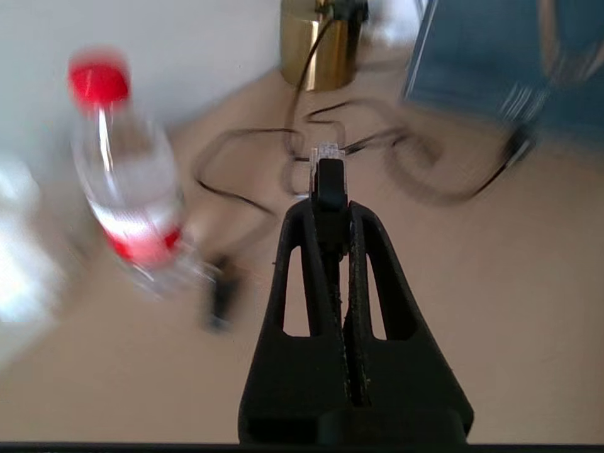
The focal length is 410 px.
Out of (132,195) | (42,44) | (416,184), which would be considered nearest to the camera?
(132,195)

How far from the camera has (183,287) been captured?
0.373 m

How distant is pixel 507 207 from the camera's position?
1.578 feet

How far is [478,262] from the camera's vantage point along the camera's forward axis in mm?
422

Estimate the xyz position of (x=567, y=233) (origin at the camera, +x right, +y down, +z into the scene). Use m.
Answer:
(0.295, 0.008, 0.459)

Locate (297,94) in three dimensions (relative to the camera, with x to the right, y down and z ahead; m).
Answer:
(-0.007, -0.196, 0.611)

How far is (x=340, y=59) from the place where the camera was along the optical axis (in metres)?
0.591

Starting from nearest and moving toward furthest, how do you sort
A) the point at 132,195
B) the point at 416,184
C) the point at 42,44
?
1. the point at 132,195
2. the point at 42,44
3. the point at 416,184

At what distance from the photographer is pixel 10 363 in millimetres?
319

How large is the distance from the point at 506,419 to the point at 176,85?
49.7cm

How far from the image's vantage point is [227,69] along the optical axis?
575 mm

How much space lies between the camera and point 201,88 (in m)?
0.552

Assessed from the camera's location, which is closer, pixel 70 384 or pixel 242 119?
pixel 70 384

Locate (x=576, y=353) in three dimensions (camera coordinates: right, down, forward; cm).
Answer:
(24.2, 11.2, 36.2)

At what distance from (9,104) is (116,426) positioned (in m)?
0.299

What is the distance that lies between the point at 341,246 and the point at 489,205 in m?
0.421

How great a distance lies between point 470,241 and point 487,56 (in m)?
0.254

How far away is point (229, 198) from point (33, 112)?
206mm

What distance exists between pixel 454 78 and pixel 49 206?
50.7 centimetres

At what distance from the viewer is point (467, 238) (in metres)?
0.443

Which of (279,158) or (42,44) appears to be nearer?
(42,44)

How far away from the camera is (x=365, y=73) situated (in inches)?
26.40

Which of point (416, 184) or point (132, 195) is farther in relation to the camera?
point (416, 184)
